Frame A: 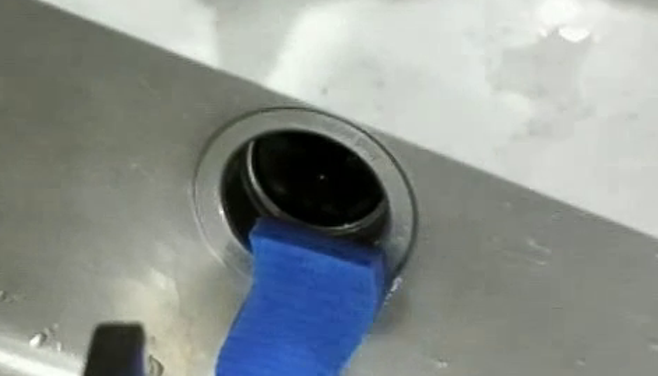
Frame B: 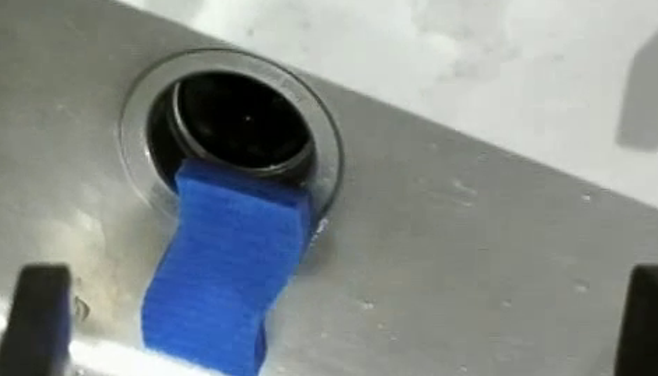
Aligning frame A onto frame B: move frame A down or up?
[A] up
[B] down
A
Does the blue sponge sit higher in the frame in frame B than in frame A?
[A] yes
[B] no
A
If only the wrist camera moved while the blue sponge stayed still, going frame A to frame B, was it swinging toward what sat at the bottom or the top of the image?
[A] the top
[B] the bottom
B
